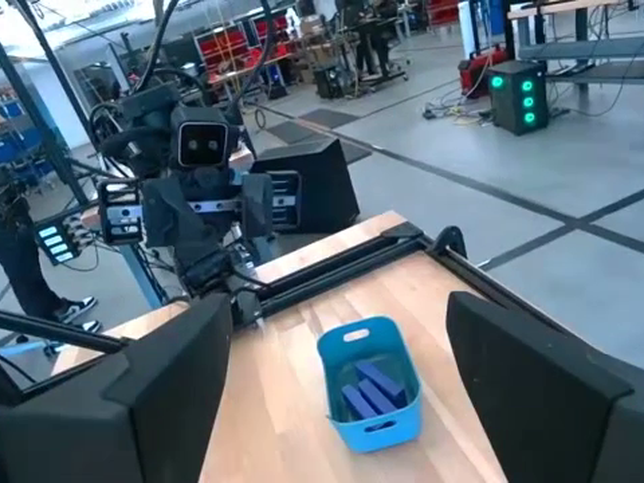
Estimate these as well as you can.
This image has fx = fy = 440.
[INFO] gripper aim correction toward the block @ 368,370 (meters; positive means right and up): [0.06, -0.28]
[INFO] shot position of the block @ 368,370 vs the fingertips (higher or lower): lower
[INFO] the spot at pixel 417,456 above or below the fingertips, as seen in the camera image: below
